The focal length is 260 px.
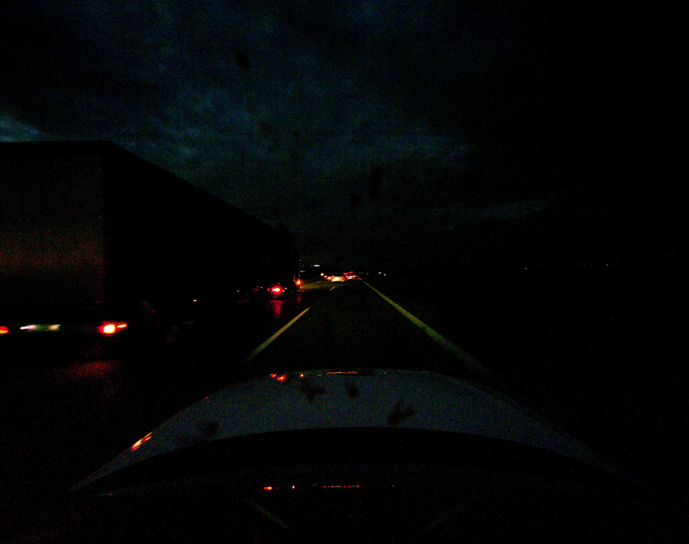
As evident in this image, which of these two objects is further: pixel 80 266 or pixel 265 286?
pixel 265 286

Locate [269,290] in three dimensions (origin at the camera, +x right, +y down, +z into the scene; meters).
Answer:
(-4.30, 1.10, 13.96)

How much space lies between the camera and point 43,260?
3638mm

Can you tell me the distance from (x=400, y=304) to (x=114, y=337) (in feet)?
32.3

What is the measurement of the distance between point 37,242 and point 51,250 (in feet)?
0.60

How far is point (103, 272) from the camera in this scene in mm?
4543

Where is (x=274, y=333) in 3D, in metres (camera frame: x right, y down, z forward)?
(-1.88, 1.55, 6.46)

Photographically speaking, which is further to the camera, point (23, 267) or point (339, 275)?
point (339, 275)

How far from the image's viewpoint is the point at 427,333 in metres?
6.23

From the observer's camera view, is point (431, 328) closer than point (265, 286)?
Yes

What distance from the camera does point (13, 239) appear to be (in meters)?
3.31

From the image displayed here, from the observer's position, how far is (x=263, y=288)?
549 inches

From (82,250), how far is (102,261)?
0.34 m

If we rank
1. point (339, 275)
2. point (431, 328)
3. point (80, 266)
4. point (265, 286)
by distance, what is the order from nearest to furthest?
point (80, 266), point (431, 328), point (265, 286), point (339, 275)

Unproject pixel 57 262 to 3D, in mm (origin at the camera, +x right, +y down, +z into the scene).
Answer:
(-4316, -119, 3807)

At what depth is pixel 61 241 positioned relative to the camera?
385 cm

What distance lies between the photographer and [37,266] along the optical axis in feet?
11.8

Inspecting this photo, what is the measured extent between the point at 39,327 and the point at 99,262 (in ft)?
4.25

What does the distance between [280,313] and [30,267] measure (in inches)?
264

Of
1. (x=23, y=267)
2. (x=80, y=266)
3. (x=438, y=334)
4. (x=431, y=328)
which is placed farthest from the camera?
(x=431, y=328)

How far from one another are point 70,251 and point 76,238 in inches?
9.2

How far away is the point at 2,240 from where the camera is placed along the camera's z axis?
3.24 metres

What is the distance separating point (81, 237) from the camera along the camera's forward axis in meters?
4.17
